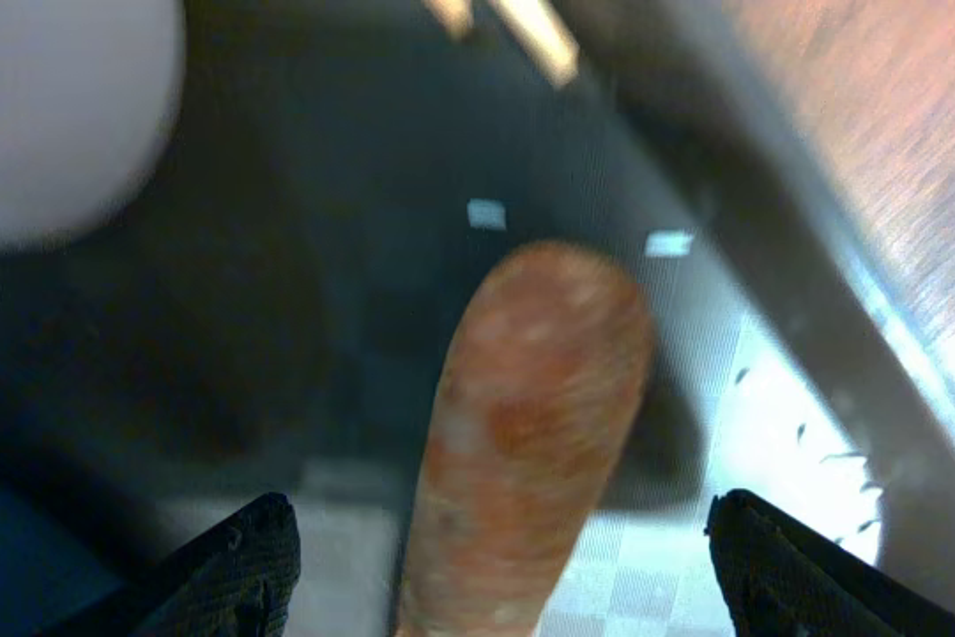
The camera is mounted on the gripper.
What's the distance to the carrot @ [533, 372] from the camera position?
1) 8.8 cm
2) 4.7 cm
1
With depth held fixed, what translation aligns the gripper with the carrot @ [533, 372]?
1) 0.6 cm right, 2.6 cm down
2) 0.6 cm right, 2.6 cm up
2
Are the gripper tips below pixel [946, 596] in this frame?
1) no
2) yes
1
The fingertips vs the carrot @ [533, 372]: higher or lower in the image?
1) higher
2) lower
2
